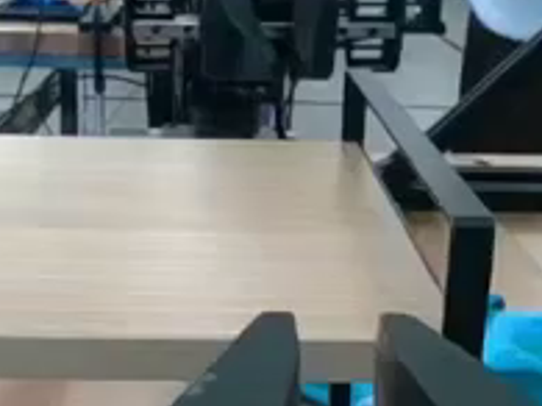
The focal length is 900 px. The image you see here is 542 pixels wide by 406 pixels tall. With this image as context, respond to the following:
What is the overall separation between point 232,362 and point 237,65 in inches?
24.15

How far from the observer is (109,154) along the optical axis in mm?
364

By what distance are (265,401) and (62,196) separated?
24.7 cm

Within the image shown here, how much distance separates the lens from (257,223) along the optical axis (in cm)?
29.5

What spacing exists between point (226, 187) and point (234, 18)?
0.933 ft

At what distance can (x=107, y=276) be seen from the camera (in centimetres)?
25.3

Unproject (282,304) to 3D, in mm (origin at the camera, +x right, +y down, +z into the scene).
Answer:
(3, 27, 240)

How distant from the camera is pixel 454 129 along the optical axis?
75.4cm

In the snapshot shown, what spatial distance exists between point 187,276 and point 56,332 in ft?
0.149

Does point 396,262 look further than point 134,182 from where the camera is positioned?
No

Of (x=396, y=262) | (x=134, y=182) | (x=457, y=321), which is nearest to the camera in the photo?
(x=457, y=321)

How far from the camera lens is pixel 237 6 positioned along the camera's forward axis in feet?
1.915

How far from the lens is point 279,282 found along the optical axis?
0.252m

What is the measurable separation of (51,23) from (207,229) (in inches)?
67.70

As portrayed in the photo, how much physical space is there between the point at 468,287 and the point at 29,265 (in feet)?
0.409

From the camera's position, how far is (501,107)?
0.746 metres

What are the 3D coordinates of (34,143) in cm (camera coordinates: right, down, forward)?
(-9.9, -2.5, 37.6)

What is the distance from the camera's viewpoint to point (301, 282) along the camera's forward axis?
0.829 feet

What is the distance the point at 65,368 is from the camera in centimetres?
22.0

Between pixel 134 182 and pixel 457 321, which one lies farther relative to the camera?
pixel 134 182

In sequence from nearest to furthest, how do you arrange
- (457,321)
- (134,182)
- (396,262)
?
(457,321) < (396,262) < (134,182)

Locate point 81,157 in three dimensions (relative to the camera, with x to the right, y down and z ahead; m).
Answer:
(-0.075, -0.018, 0.359)
